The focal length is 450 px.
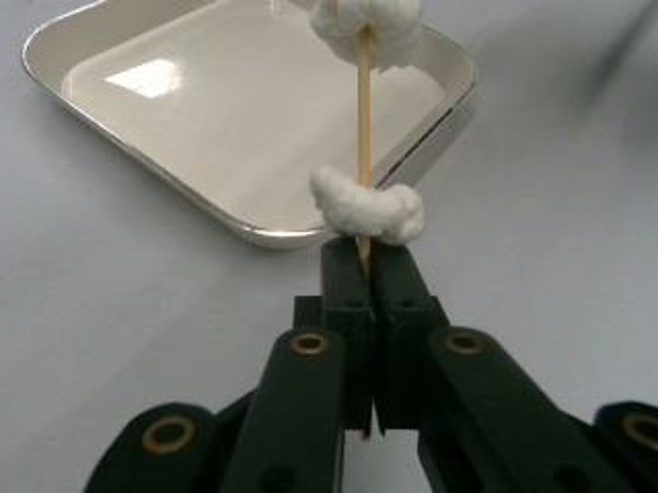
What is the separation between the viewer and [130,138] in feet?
0.561

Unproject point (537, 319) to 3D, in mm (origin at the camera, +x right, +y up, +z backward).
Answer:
(72, -25, -156)

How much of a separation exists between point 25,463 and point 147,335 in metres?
0.042

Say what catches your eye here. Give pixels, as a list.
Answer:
- thin wooden skewer [362,101]

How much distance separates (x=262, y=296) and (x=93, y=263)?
5.5 centimetres

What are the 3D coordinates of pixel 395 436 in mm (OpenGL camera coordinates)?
(18, -52, -123)

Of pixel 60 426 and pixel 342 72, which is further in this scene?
pixel 342 72

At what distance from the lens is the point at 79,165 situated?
0.163m

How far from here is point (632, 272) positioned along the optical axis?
174 millimetres

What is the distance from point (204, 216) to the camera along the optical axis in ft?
0.520

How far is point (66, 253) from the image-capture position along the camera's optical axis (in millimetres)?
142

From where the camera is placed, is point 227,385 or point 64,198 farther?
point 64,198

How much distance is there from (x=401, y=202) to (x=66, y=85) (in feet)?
0.557

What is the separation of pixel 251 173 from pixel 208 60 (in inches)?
2.89

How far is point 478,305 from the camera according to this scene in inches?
6.12

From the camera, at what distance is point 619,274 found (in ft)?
0.568

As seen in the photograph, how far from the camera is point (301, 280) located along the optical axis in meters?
0.150

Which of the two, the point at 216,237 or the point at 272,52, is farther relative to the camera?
the point at 272,52
